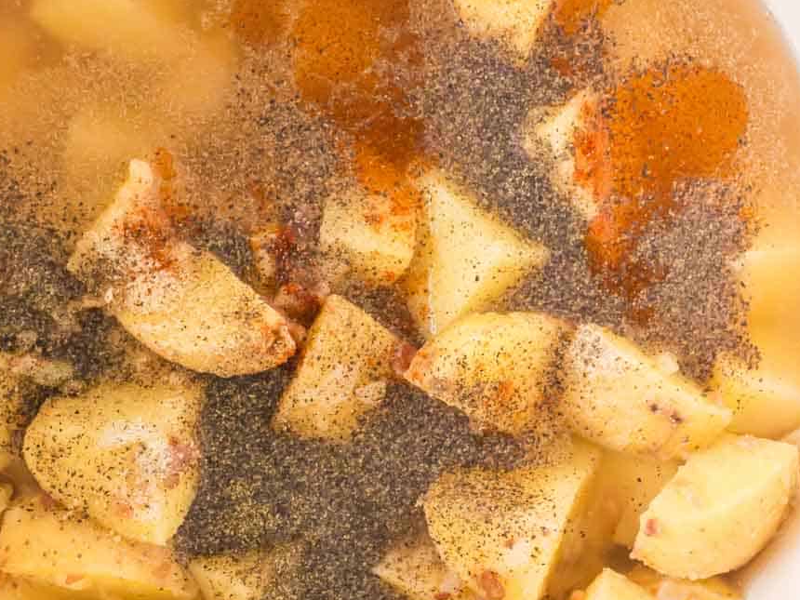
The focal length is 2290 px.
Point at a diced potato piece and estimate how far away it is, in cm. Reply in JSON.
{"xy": [176, 287], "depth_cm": 45.9}
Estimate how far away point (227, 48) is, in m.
0.47
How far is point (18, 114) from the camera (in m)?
0.47
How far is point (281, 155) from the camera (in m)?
0.47
